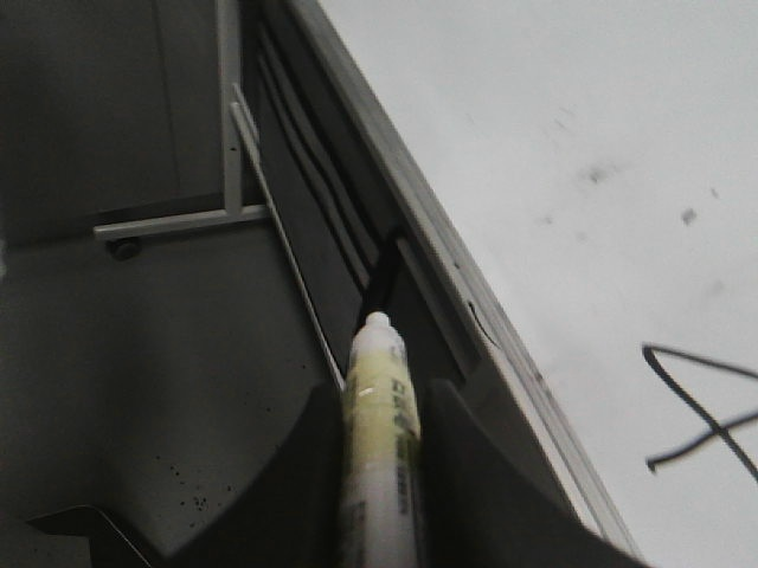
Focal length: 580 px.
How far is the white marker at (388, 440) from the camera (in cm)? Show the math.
Real size ≈ 1.3 cm
Endpoints: (344, 439), (419, 441)
Size in the image = √((419 - 344)² + (441 - 439)²) = 75 px
Depth = focal length · real size / size in the image = 580 · 1.3 / 75 = 10.1 cm
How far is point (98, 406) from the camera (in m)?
1.085
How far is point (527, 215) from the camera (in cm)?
33.4
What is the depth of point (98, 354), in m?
1.149
